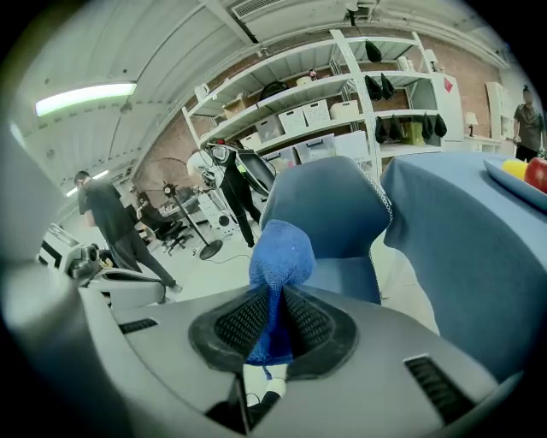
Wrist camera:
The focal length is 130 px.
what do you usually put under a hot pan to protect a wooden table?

A trivet or heatproof mat

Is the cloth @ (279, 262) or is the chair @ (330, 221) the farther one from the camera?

The chair.

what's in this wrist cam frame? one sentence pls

A fisheye view of a workshop-like room where a gripper holds a blue cloth in front of a blue chair, with people and white storage shelves in the background.

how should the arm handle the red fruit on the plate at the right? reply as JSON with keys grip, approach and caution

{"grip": "gentle, fingers around the sides", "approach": "from above, after emptying the gripper", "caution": "avoid bruising the fruit or knocking the yellow item beside it"}

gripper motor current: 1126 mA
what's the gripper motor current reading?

The gripper motor current is 1126 mA.

